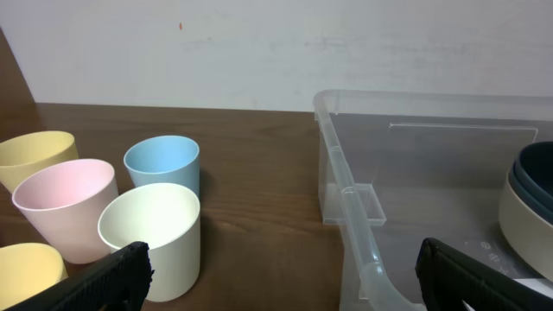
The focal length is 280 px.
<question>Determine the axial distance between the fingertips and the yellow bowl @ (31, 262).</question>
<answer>7.5 centimeters.</answer>
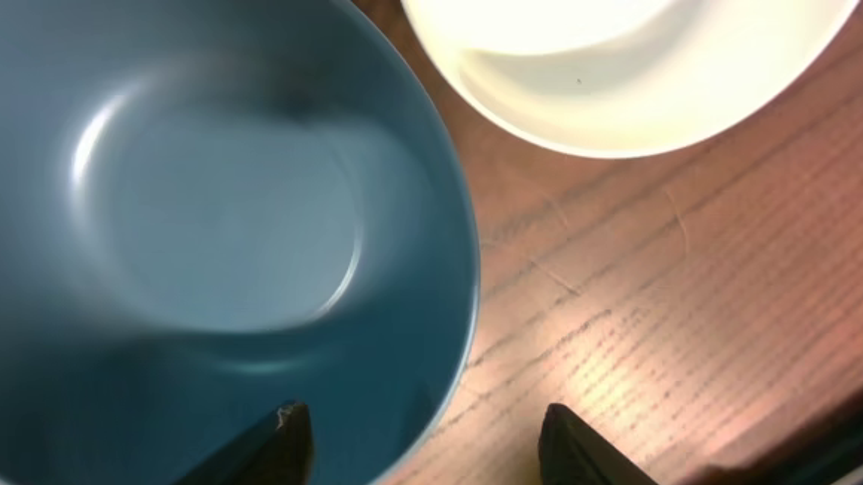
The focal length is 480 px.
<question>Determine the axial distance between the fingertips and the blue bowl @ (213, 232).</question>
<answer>10.1 centimeters.</answer>
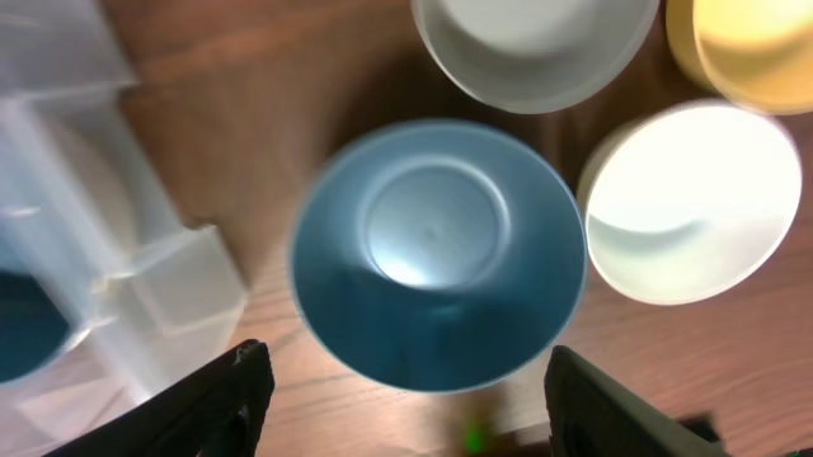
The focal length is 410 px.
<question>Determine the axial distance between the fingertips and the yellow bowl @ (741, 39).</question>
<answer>20.2 centimeters.</answer>
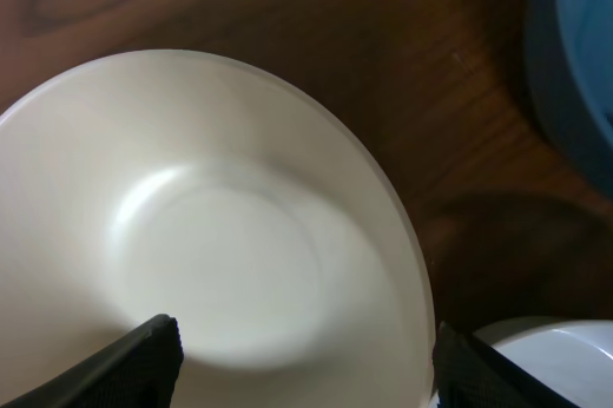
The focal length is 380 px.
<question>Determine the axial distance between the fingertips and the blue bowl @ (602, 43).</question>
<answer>9.7 centimeters.</answer>
